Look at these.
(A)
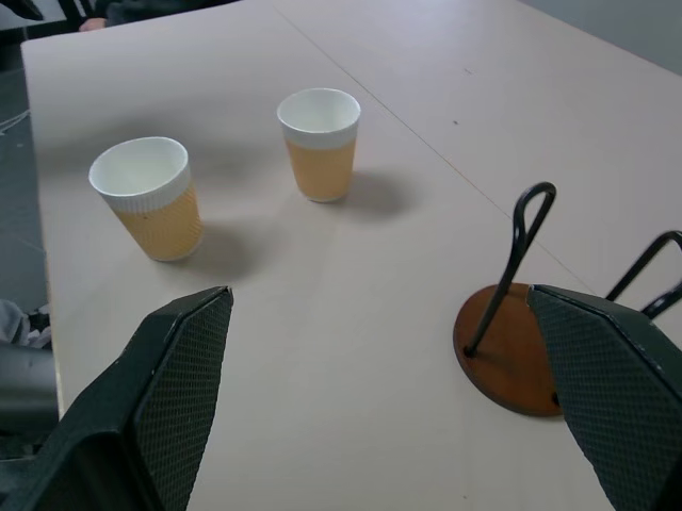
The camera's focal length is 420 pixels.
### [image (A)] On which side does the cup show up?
left

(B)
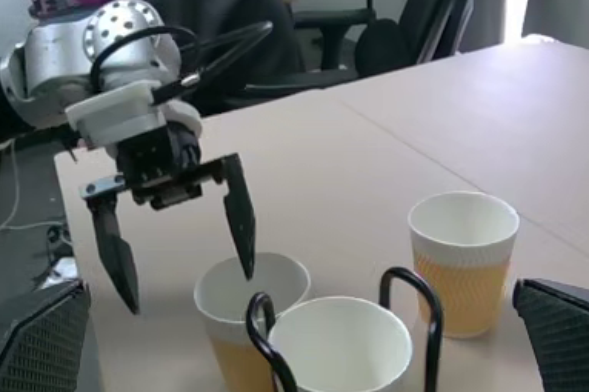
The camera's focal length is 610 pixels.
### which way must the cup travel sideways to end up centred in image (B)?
left

